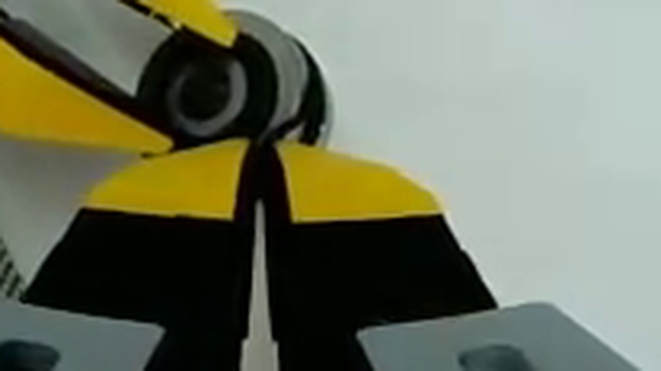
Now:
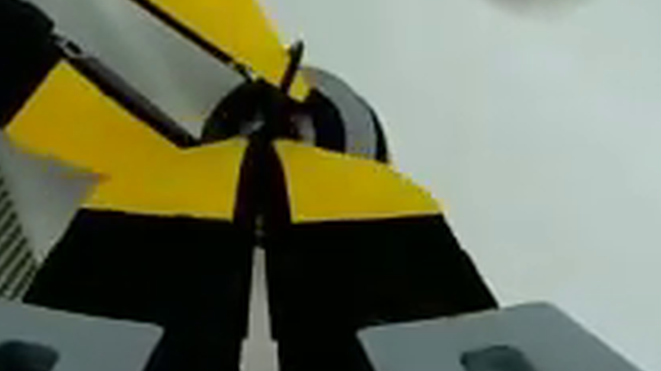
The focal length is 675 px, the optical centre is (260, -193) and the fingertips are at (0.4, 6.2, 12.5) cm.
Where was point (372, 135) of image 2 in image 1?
[304, 75]
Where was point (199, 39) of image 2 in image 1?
out of view
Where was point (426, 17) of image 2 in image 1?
out of view
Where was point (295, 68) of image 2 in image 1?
[219, 13]
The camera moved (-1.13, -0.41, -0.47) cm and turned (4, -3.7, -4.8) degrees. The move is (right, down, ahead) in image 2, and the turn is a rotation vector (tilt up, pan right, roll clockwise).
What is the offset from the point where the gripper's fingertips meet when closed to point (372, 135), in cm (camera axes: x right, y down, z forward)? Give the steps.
In image 1: (304, 75)
Lens distortion: too large to triangulate
Depth: about 13.2 cm
Right of the camera: about 2.4 cm
Down from the camera: about 7.1 cm
From the fingertips = (right, down, depth) - fingertips = (2.4, 7.1, 13.2) - (0.4, 6.2, 12.5) = (2.0, 0.9, 0.7) cm
If I closed now, would that point be between the fingertips? maybe
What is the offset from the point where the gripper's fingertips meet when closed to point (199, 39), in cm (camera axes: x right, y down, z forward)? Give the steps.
In image 1: out of view, so can't triangulate
Depth: about 13.3 cm
Right of the camera: about -1.2 cm
Down from the camera: about 4.8 cm
From the fingertips = (right, down, depth) - fingertips = (-1.2, 4.8, 13.3) - (0.4, 6.2, 12.5) = (-1.6, -1.4, 0.8) cm
If I closed now, would that point be between the fingertips? maybe
